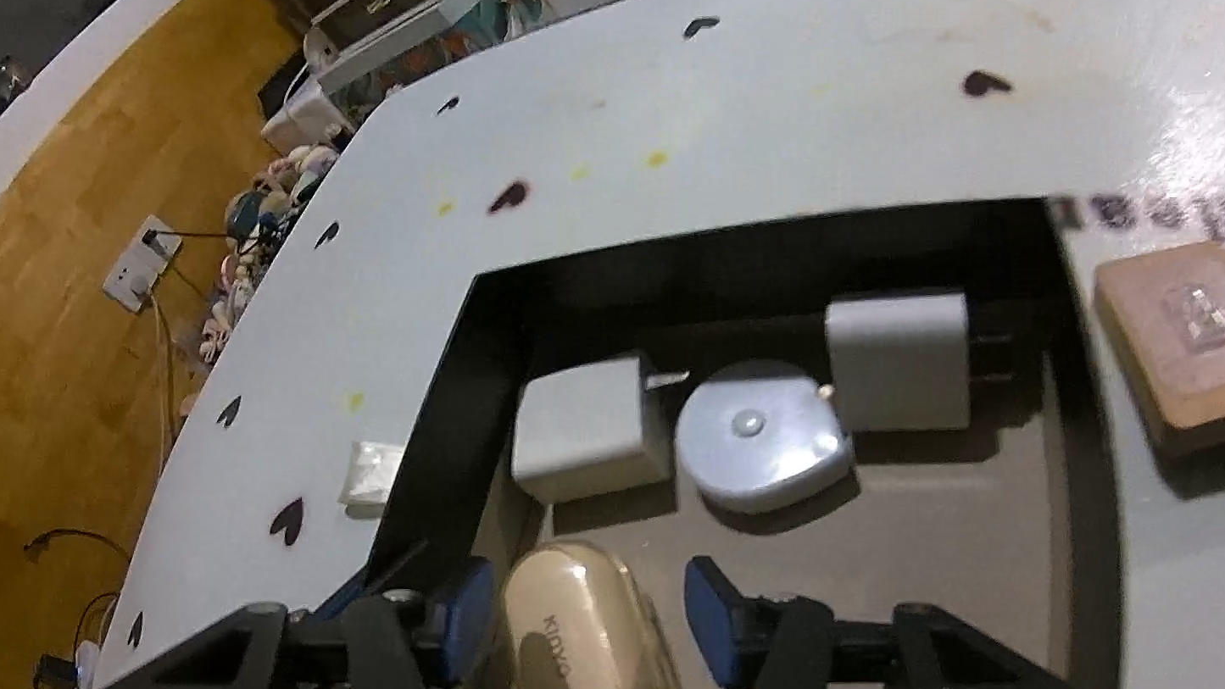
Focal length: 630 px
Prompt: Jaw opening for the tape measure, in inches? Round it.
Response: 2

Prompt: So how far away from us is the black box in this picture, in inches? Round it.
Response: 8

